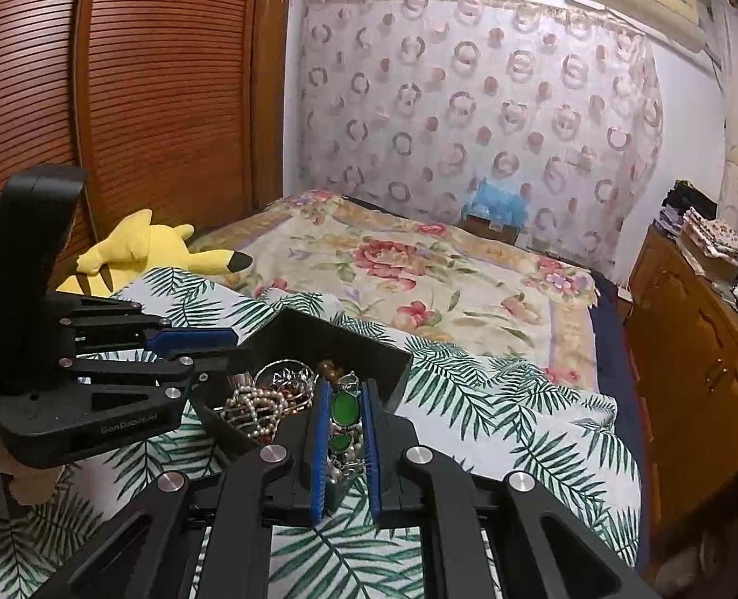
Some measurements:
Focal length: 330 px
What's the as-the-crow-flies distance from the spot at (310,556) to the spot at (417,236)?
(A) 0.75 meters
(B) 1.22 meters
(B) 1.22 meters
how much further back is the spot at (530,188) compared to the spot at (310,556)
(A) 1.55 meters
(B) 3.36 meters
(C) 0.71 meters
(A) 1.55 meters
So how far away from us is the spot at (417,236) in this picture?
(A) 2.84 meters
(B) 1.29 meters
(B) 1.29 meters
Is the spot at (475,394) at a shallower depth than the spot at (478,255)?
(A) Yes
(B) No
(A) Yes
